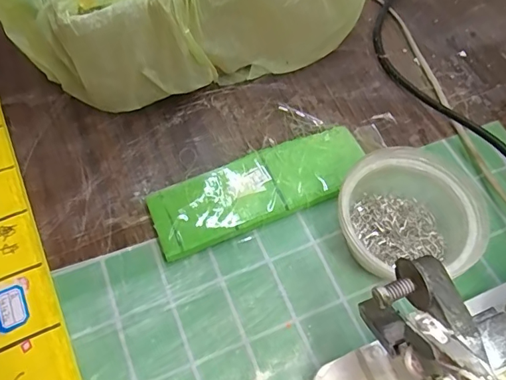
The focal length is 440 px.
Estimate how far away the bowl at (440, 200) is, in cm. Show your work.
Edges: (337, 213), (488, 214)
Actual span ≈ 11.2 cm
Span in pixels = √((488 - 337)² + (214 - 213)²) = 151 px
Depth = focal length × actual span / span in pixels = 440 × 11.2 / 151 = 32.6 cm
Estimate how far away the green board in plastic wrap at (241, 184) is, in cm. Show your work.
Edges: (154, 230), (361, 146)
Actual span ≈ 18.0 cm
Span in pixels = √((361 - 154)² + (230 - 146)²) = 223 px
Depth = focal length × actual span / span in pixels = 440 × 18.0 / 223 = 35.5 cm
